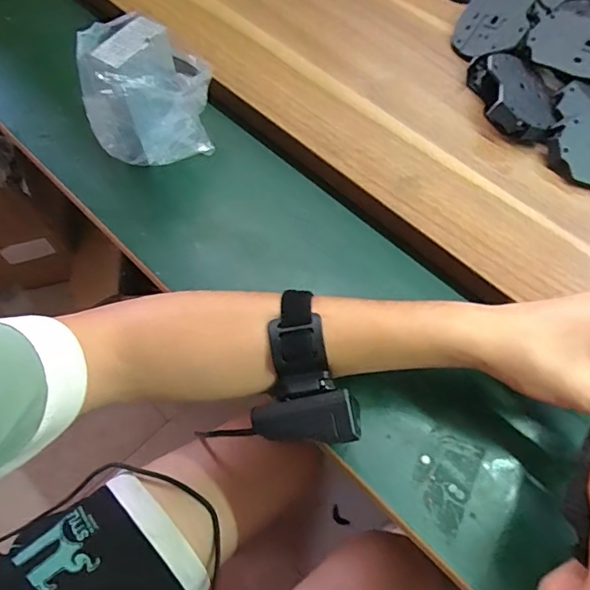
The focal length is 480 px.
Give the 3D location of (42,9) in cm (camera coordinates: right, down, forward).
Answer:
(-27.9, -31.6, 53.8)

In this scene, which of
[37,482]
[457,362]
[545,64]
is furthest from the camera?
[37,482]

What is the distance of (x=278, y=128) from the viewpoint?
0.449m

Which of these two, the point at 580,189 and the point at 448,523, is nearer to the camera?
the point at 448,523

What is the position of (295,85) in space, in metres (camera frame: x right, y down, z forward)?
(0.000, -0.207, 0.478)

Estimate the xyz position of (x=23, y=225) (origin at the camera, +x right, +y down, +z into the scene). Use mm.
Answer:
(-541, -138, 967)

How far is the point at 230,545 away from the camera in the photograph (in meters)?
0.471

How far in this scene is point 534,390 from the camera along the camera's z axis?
29.7 cm

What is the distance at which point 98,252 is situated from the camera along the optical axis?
106.0 centimetres

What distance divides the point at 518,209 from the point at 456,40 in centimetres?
24.0

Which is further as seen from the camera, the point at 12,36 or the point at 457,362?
the point at 12,36

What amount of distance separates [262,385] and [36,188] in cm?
76.6

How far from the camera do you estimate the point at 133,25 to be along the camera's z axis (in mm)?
391

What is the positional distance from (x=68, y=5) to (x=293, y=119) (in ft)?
0.968

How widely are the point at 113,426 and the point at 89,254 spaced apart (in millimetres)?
386

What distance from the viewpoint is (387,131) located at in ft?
1.530

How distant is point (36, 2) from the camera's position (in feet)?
1.759

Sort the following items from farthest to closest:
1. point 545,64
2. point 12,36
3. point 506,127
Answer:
point 12,36
point 545,64
point 506,127

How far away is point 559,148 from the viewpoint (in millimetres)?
444

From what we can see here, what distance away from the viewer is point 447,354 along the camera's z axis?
30.7cm

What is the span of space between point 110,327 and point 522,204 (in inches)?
14.20

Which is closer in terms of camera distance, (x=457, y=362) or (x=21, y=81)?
(x=457, y=362)

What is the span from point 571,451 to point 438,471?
0.108m
